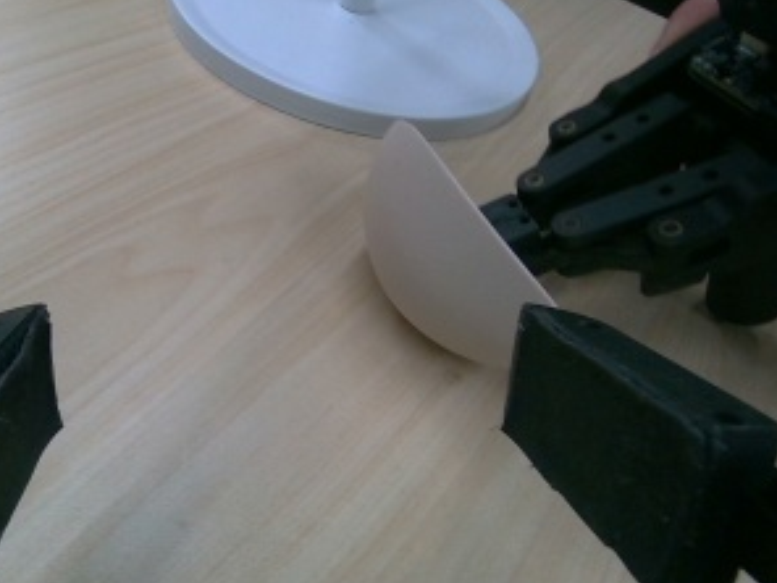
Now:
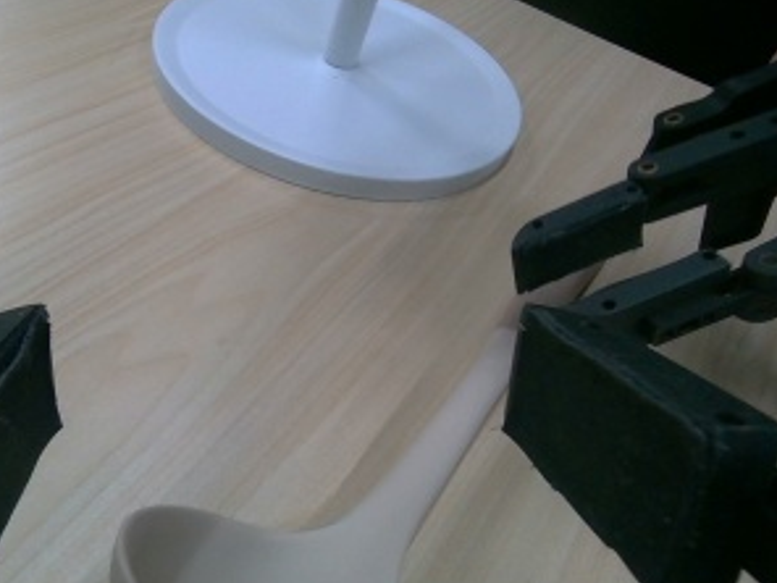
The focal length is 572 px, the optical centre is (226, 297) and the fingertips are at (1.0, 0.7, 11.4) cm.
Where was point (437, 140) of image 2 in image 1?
[448, 82]
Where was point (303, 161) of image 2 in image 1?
[315, 96]
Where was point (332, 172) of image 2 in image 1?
[345, 109]
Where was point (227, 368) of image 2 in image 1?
[233, 284]
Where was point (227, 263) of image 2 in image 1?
[236, 189]
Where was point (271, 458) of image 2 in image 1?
[274, 367]
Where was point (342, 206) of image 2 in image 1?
[352, 142]
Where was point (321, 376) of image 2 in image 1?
[326, 297]
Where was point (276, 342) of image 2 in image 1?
[283, 263]
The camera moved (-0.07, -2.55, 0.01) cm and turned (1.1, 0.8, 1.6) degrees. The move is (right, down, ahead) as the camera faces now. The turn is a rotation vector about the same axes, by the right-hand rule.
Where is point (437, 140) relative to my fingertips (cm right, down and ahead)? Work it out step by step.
In image 1: (448, 82)
Lens distortion: small
Without the rotation = (448, 82) rotated by (-1.1, -0.8, -1.6) degrees = (431, 90)
Shift in y = 90 - 140 = -50 px
Pixels from centre = 90 - 297 = -207 px
Depth = (focal length × move down - pixels from centre × move ahead) / shift = (572 × (-2.55) - (-207) × 0.01) / (-50) = (-1458.6 - (-2.07)) / (-50) = -1456.53 / (-50) = 29.1 cm
Right of the camera = (x - centre x) × depth / focal length = (437 - 226) × 29.1 / 572 = 10.7 cm
Down from the camera = (y - centre y) × depth / focal length = (140 - 297) × 29.1 / 572 = -8.0 cm
Offset = (right, down, depth) - fingertips = (10.7, -8.0, 29.1) - (1.0, 0.7, 11.4) = (9.7, -8.7, 17.7) cm
Between the fingers? no
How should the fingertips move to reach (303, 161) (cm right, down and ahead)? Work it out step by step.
In image 1: (315, 96)
Lens distortion: small
Without the rotation = (315, 96) rotated by (-1.1, -0.8, -1.6) degrees = (301, 106)
Shift in y = 106 - 161 = -55 px
Pixels from centre = 106 - 297 = -191 px
Depth = (focal length × move down - pixels from centre × move ahead) / shift = (572 × (-2.55) - (-191) × 0.01) / (-55) = (-1458.6 - (-1.91)) / (-55) = -1456.69 / (-55) = 26.5 cm
Right of the camera = (x - centre x) × depth / focal length = (303 - 226) × 26.5 / 572 = 3.6 cm
Down from the camera = (y - centre y) × depth / focal length = (161 - 297) × 26.5 / 572 = -6.3 cm
Offset = (right, down, depth) - fingertips = (3.6, -6.3, 26.5) - (1.0, 0.7, 11.4) = (2.6, -7.0, 15.1) cm
Between the fingers? no
